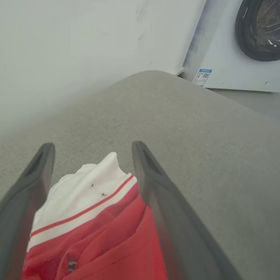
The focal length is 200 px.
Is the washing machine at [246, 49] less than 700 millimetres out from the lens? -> no
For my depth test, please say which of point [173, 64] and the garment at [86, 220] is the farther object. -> point [173, 64]
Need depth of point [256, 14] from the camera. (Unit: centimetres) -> 106.2 centimetres
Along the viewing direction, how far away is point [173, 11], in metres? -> 0.796 metres
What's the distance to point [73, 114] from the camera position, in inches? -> 15.2 inches
